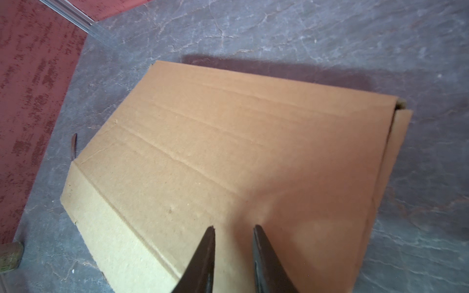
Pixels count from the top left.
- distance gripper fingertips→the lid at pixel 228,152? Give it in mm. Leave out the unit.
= 55
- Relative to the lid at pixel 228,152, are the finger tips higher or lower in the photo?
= lower
